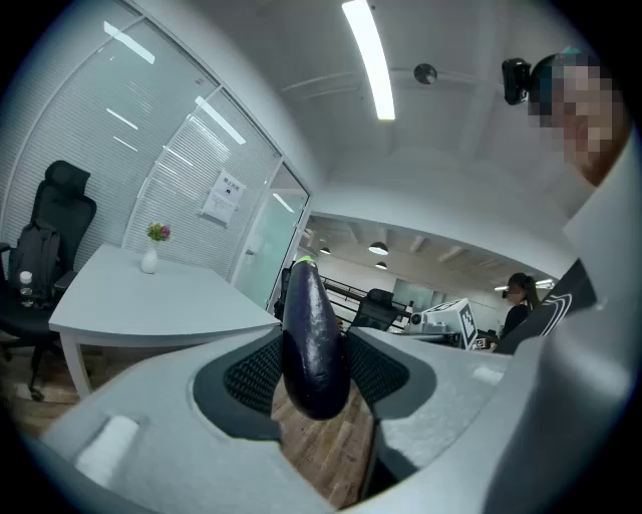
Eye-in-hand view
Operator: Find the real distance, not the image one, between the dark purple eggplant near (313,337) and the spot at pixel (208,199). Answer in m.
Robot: Approximately 1.88 m
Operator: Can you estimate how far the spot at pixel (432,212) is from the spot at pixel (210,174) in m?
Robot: Approximately 3.23 m
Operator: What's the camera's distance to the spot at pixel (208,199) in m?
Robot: Approximately 1.36 m
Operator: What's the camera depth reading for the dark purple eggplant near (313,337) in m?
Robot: Approximately 0.10 m
